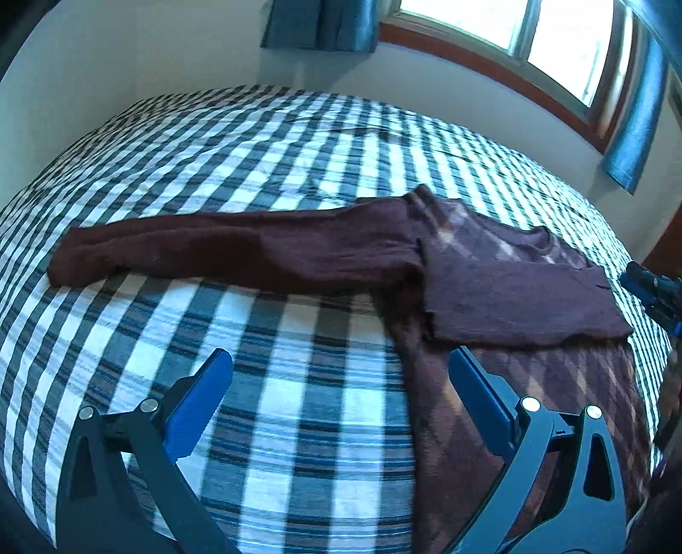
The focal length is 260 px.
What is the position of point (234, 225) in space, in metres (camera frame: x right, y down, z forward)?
(-0.099, -0.049, 0.229)

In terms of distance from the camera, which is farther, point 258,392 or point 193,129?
point 193,129

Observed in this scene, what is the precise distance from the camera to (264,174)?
30.9 centimetres

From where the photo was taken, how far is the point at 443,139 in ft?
1.65

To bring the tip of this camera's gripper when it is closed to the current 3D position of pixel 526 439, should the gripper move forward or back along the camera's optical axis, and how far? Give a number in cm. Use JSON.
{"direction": "back", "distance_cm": 8.4}

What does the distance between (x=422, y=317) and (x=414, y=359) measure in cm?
3.4

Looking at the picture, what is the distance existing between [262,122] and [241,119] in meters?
0.05

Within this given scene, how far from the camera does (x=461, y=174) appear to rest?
409 mm

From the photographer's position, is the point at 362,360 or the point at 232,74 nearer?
the point at 362,360

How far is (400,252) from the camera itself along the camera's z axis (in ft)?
0.68

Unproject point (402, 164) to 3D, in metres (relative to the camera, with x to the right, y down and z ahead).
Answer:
(0.100, -0.183, 0.389)

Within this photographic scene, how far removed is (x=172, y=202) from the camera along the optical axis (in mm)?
247

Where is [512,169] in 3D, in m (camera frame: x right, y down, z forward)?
(0.422, -0.264, 0.502)

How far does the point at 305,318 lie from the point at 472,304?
14.2cm

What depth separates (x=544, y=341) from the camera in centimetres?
19.8

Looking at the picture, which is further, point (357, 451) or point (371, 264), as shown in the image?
point (371, 264)

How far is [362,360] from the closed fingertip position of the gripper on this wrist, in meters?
0.05

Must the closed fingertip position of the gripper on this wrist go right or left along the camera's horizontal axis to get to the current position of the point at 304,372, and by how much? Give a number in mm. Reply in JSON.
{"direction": "left", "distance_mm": 22}

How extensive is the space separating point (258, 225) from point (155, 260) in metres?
0.10

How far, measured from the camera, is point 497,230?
0.31 m

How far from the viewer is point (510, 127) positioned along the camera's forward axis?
71.0 centimetres

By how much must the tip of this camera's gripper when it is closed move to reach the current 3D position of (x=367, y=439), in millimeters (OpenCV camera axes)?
(17, 62, 5)

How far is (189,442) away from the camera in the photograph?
0.200ft

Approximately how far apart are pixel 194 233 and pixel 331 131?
353mm

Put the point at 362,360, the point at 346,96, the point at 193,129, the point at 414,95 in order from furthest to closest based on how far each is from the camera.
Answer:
1. the point at 414,95
2. the point at 346,96
3. the point at 193,129
4. the point at 362,360

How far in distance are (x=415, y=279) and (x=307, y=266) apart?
0.08 meters

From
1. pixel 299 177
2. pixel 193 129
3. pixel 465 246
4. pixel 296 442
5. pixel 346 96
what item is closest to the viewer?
pixel 296 442
